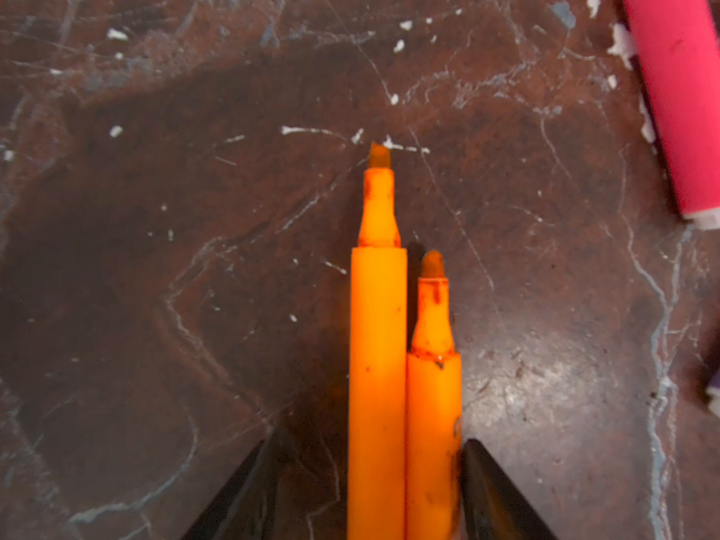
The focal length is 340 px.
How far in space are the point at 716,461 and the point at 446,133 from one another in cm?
12.3

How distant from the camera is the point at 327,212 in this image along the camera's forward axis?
100 mm

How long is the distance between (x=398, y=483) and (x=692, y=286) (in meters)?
0.10

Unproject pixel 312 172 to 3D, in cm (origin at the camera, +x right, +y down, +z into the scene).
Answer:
(-1.4, -2.6, 10.0)

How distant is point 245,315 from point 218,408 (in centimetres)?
2.7

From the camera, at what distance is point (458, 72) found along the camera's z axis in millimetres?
100

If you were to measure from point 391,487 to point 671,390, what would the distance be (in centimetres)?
8.9

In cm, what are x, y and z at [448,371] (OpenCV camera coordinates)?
(2.3, 2.4, 8.7)

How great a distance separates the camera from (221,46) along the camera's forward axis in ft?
0.33

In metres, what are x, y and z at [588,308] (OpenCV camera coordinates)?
(0.068, 0.011, 0.101)

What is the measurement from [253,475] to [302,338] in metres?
0.03

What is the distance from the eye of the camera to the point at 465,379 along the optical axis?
0.10m

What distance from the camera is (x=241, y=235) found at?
0.329ft

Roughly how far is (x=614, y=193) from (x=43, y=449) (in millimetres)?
181

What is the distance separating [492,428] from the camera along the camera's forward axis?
0.10m

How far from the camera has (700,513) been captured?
3.99 inches

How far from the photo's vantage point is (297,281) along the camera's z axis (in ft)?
0.33

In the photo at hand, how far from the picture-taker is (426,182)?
0.328 ft
